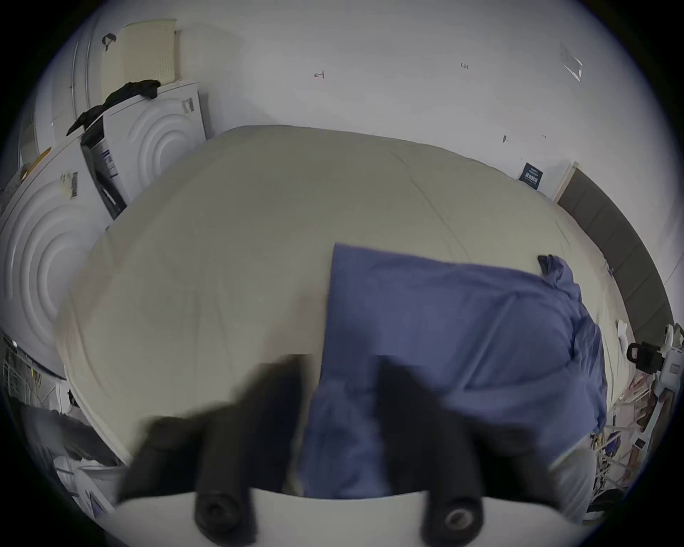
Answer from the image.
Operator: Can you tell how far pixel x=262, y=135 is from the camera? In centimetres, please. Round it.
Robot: About 63 cm from the camera.
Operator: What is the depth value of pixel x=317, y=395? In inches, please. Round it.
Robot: Close to 6 in.
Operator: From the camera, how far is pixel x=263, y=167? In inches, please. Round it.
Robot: 17 in from the camera.
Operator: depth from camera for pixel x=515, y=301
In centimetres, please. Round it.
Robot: Estimated at 25 cm.
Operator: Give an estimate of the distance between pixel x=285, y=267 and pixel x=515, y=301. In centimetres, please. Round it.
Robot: Around 37 cm.
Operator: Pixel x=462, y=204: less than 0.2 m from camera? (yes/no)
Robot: no
